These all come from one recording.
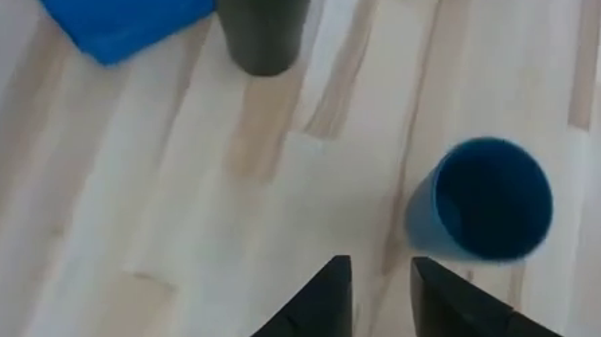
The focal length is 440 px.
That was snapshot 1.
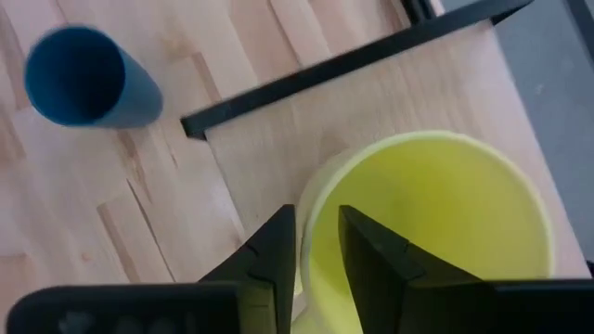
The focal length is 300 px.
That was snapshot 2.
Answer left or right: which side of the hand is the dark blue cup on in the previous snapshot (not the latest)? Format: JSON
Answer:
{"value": "right"}
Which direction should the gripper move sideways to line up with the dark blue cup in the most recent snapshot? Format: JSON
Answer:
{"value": "left"}
